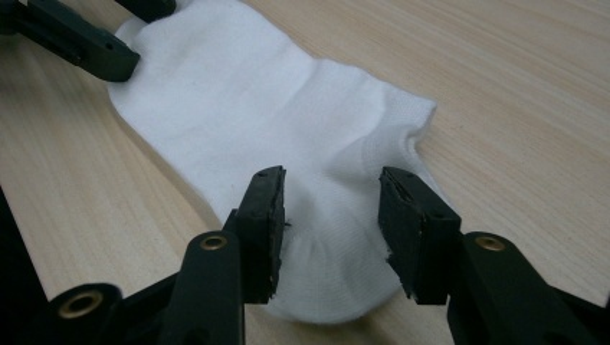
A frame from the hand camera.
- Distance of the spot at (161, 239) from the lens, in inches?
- 4.6 in.
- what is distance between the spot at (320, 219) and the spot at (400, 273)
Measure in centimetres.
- It's about 2.8 cm.
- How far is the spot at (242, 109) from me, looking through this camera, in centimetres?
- Roughly 12.8 cm from the viewpoint.
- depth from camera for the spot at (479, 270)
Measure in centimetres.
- That's 5.7 cm.
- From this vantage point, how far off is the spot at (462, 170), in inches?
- I'd estimate 4.8 in.
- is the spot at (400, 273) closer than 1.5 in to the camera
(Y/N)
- N
